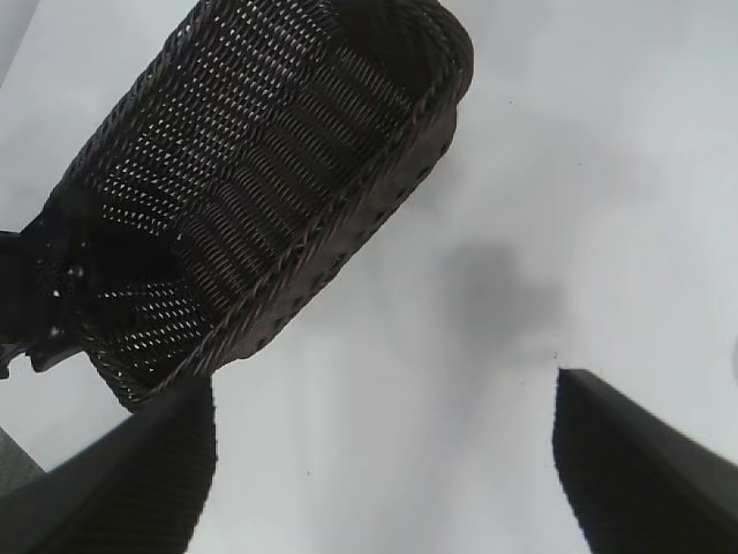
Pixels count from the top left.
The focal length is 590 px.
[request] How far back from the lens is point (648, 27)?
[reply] 35.2 centimeters.
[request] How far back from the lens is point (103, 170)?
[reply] 38.5 centimeters.
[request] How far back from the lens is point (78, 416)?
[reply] 47.5 centimeters.
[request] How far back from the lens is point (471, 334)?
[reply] 34.8 centimeters.
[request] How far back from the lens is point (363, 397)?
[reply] 36.5 centimeters.
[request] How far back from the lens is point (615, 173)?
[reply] 33.8 centimeters.
